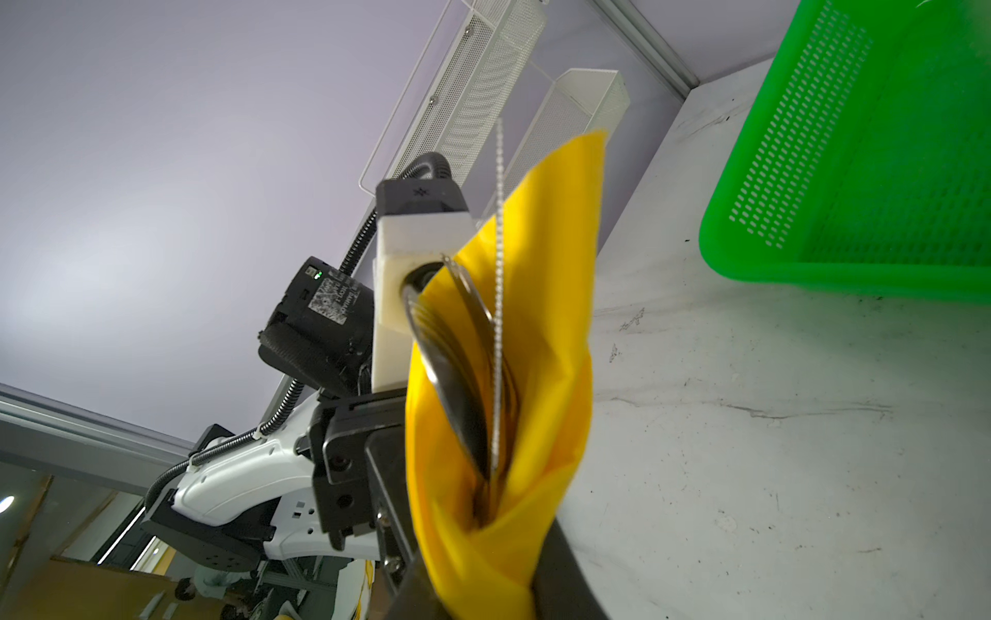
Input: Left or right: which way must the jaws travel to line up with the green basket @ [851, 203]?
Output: Right.
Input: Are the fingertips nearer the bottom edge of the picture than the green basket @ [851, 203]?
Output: Yes.
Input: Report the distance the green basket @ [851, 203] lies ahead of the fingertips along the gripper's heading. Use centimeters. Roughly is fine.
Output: ~27 cm.
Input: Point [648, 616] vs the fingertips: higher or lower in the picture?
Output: Lower.
